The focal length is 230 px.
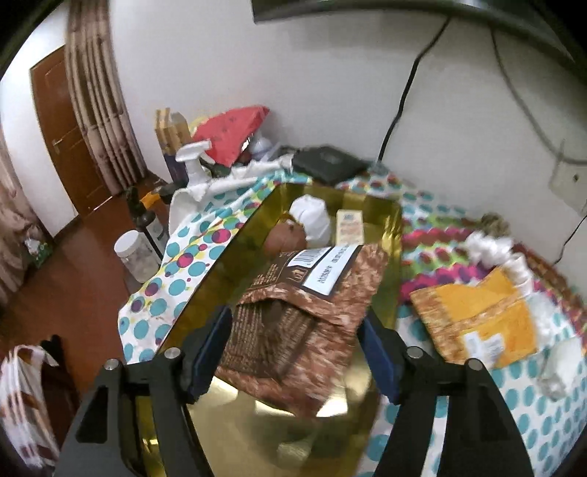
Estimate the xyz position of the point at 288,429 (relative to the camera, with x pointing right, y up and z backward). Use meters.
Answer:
(-0.003, -0.140, -0.134)

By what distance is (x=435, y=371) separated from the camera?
0.203ft

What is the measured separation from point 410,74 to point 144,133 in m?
2.011

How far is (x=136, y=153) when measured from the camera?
1.858 metres

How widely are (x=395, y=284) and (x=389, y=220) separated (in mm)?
117

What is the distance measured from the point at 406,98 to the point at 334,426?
0.428 m

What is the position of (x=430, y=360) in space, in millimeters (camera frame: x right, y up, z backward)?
(53, -43, -68)

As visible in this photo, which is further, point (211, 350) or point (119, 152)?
point (119, 152)

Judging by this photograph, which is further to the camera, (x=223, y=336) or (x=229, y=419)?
(x=229, y=419)

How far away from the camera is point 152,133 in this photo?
50.33 inches

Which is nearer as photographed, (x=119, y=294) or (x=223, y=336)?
(x=223, y=336)

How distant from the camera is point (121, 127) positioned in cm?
159.2

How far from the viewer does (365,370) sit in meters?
0.163

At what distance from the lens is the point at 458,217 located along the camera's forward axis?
0.289 metres

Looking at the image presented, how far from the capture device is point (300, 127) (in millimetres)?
457

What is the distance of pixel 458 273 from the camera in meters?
0.220

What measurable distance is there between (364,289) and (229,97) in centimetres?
67.1
